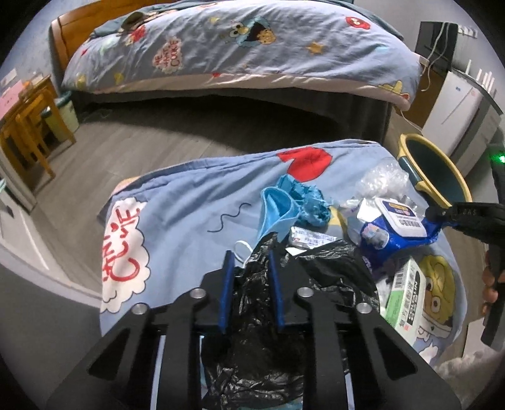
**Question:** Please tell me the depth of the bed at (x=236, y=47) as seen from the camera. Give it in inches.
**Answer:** approx. 17.5 inches

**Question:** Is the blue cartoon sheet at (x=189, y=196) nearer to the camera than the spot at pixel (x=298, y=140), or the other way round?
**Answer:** the blue cartoon sheet at (x=189, y=196)

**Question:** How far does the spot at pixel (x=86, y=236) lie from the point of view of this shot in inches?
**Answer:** approx. 17.5 inches

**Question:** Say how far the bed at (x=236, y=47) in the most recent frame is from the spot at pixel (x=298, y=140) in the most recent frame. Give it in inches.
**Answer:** approx. 16.1 inches

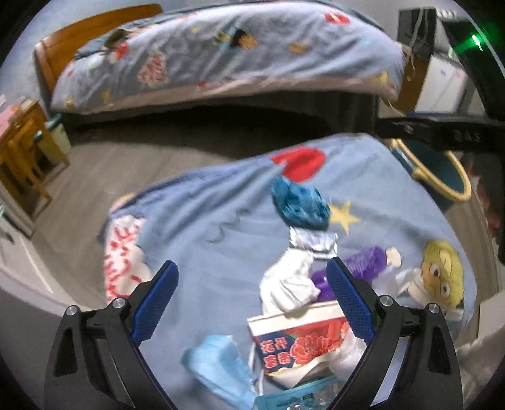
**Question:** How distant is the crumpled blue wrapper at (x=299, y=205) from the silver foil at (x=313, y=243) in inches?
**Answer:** approx. 1.8 inches

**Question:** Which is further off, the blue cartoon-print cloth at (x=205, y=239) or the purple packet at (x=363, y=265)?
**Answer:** the blue cartoon-print cloth

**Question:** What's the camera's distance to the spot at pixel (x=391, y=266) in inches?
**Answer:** approx. 7.4 inches

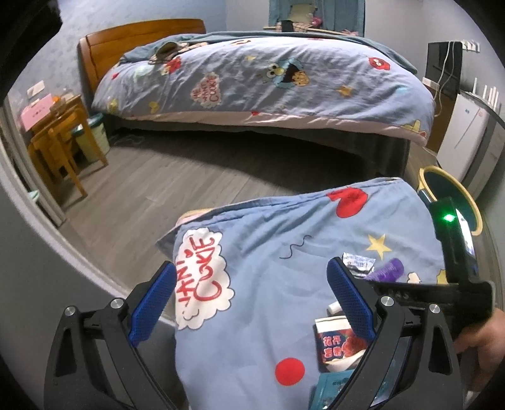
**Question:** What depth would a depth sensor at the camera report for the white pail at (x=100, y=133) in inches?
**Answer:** approx. 36.4 inches

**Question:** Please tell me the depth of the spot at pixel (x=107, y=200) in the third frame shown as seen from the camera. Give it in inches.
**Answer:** approx. 28.0 inches

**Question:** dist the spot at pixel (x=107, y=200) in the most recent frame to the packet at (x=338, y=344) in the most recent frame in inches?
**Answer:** approx. 37.7 inches

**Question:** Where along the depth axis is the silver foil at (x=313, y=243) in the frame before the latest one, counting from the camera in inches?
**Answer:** approx. 8.1 inches

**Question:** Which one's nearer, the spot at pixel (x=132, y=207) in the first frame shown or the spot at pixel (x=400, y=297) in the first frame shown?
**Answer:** the spot at pixel (x=400, y=297) in the first frame shown

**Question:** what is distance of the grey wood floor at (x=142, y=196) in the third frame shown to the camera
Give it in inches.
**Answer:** approx. 28.2 inches

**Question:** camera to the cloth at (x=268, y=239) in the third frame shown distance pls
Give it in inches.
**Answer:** approx. 11.0 inches

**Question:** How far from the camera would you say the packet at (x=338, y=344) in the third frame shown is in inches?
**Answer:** approx. 6.5 inches

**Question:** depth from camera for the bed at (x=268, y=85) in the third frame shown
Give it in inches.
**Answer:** approx. 22.6 inches

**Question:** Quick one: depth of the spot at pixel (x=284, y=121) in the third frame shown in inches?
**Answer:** approx. 23.3 inches

